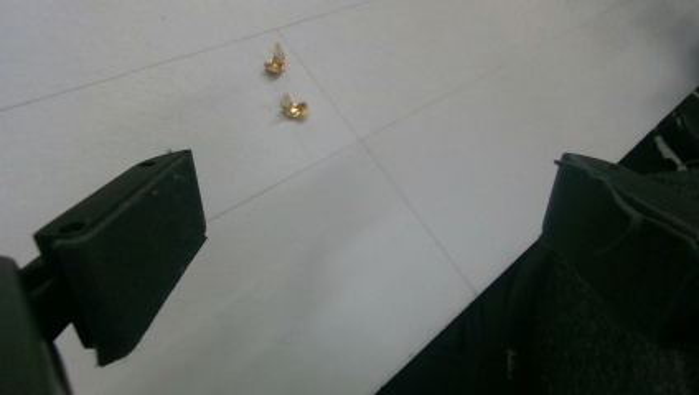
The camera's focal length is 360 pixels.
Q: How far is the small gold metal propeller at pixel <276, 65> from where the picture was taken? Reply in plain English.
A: It's 8.3in away.
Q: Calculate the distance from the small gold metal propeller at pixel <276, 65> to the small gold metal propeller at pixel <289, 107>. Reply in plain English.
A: My estimate is 1.2in.
